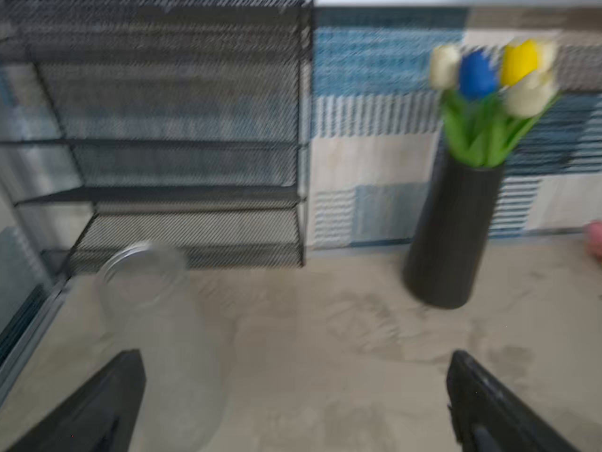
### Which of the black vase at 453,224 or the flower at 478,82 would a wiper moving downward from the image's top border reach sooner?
the flower

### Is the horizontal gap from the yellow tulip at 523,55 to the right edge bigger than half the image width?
no

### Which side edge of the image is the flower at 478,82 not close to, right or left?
left

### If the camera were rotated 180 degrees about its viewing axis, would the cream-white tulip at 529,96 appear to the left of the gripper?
yes

